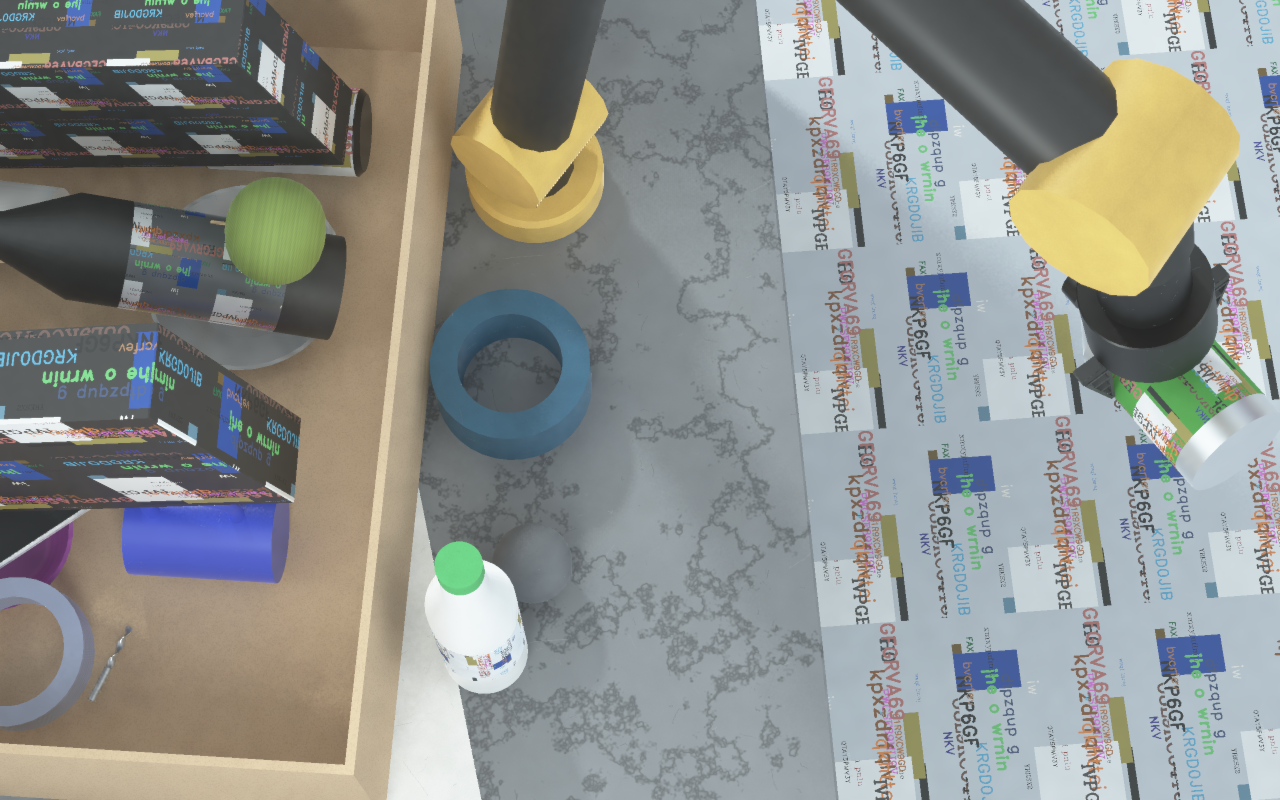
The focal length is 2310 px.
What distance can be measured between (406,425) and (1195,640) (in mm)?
1151

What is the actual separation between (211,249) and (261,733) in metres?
0.340

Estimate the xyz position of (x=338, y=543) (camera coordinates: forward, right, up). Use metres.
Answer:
(1.665, -0.217, -0.103)

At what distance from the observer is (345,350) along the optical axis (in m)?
1.715

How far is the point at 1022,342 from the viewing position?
255.3 cm

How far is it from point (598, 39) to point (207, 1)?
0.389m

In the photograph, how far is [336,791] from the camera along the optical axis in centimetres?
150.2

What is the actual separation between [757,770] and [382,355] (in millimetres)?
412

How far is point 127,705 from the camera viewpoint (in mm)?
1627

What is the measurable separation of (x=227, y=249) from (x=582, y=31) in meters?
0.307

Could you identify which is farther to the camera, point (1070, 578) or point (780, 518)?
point (1070, 578)

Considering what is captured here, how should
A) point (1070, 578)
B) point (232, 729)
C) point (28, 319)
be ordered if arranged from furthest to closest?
point (1070, 578), point (28, 319), point (232, 729)

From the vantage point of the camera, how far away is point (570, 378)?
1660 mm

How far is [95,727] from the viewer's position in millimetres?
1622

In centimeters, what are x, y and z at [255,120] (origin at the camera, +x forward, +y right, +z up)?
(159.3, -26.5, 19.3)

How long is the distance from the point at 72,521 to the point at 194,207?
257 millimetres

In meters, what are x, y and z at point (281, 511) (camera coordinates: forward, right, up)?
(1.631, -0.253, -0.079)

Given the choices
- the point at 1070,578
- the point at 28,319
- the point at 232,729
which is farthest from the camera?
the point at 1070,578

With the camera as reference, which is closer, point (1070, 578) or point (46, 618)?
point (46, 618)

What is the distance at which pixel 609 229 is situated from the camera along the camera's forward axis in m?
1.752

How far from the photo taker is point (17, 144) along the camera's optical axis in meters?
1.683

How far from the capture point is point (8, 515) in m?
1.626
